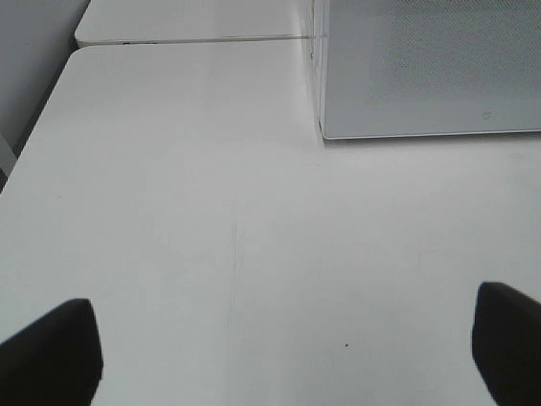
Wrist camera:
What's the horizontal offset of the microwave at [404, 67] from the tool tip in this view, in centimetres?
Estimate: 11.9 cm right.
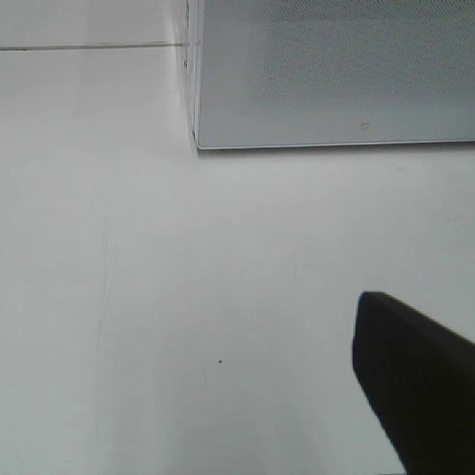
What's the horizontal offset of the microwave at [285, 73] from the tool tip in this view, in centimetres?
Estimate: 11.8 cm right.
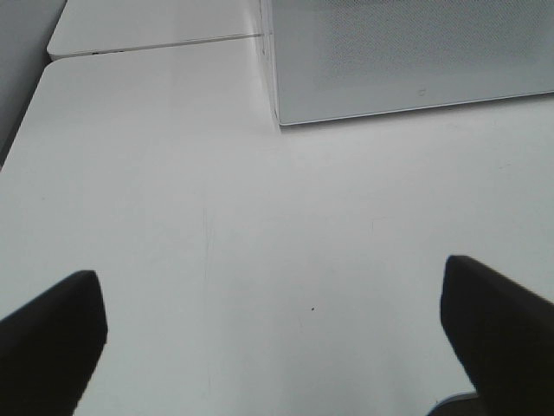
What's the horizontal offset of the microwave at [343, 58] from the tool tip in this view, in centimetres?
Estimate: 8.0 cm right.
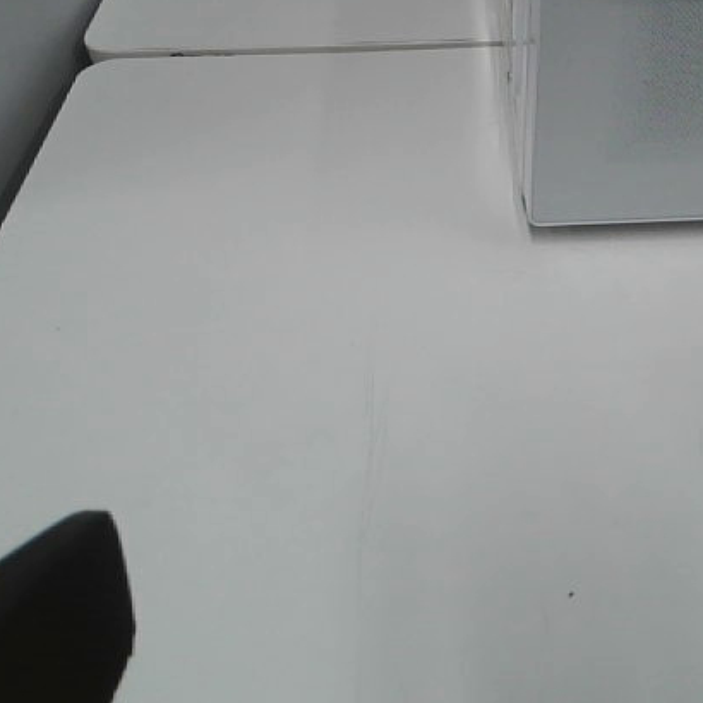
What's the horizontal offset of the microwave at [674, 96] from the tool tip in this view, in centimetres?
Estimate: 11.9 cm right.
